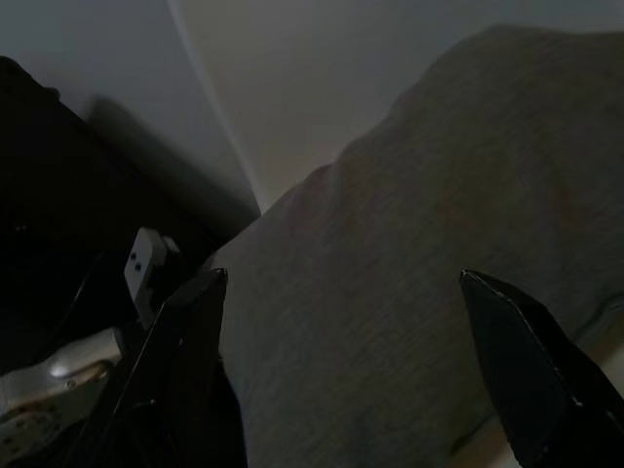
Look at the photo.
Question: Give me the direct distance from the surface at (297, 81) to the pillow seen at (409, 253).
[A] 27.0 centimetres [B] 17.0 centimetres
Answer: [A]

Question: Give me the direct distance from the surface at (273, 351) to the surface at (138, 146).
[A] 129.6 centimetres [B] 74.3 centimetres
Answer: [B]

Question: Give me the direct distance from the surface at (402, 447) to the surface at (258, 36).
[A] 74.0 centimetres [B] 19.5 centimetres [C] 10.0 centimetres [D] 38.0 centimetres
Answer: [D]

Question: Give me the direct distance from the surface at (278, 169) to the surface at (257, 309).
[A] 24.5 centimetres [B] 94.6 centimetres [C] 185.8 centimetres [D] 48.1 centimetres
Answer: [A]

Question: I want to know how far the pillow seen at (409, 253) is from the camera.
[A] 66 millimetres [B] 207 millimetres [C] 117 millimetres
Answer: [B]

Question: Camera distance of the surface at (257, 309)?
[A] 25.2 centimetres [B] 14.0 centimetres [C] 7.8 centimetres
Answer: [A]

